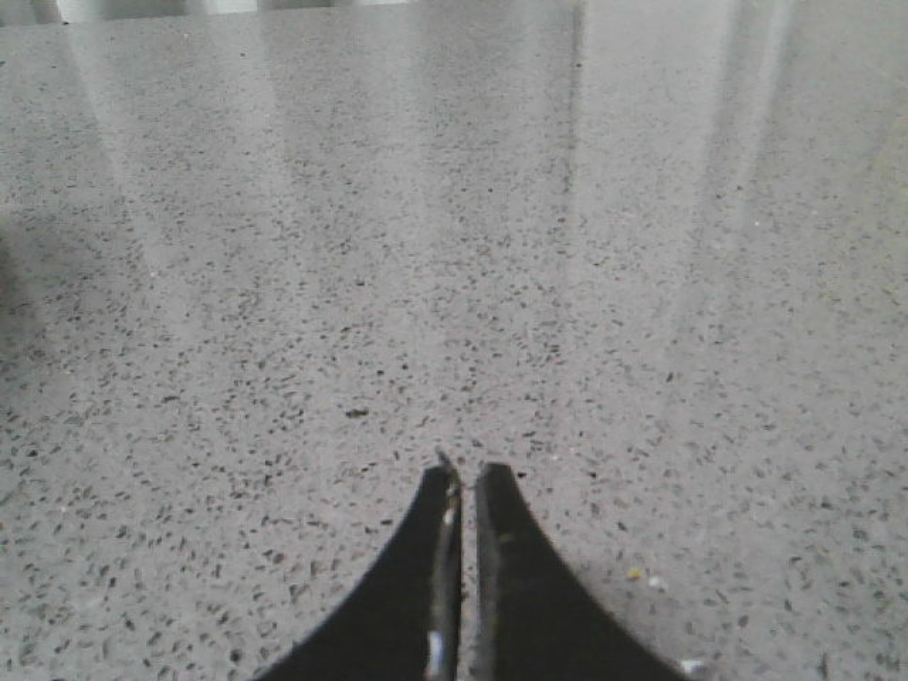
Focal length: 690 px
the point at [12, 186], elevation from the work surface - 0in
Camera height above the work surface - 5in
